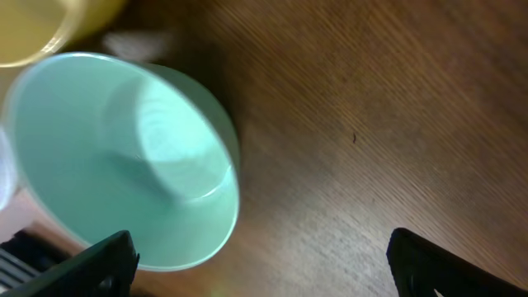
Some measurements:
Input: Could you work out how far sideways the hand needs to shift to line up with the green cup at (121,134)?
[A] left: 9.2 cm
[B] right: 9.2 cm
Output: [A] left: 9.2 cm
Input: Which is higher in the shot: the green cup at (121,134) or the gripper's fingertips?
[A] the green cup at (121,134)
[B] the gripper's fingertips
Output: [A] the green cup at (121,134)
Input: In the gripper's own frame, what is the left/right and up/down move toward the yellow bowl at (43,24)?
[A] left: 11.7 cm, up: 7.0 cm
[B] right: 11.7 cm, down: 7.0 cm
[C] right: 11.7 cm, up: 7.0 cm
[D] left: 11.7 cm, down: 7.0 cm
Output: [A] left: 11.7 cm, up: 7.0 cm
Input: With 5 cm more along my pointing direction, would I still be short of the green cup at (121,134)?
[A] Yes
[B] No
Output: [A] Yes
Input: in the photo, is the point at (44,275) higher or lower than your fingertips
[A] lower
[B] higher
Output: [A] lower
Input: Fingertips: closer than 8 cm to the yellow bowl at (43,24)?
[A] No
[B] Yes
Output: [A] No
